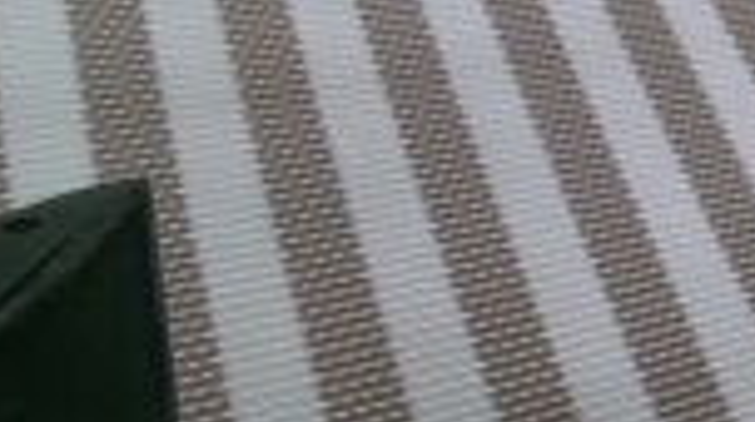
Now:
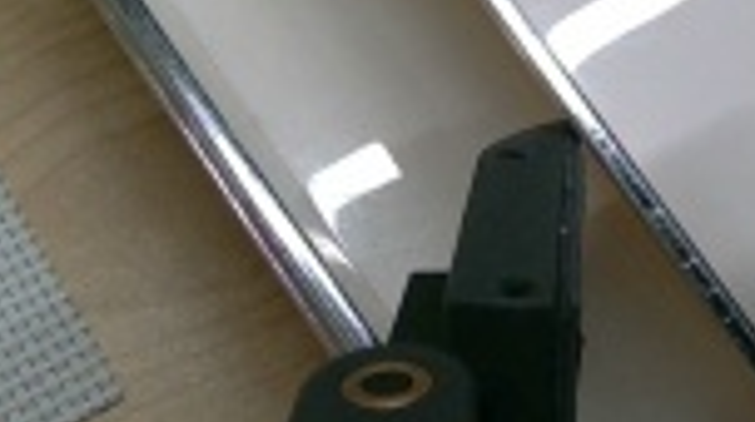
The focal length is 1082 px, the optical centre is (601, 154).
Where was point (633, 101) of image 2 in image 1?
out of view
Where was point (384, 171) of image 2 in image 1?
out of view
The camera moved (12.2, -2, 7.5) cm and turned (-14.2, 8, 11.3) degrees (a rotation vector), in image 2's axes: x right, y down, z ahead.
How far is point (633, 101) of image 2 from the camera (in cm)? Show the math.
Match in image 1: out of view, so can't triangulate
Depth ≈ 13.2 cm
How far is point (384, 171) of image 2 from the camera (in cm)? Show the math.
Match in image 1: out of view, so can't triangulate
Depth ≈ 11.1 cm
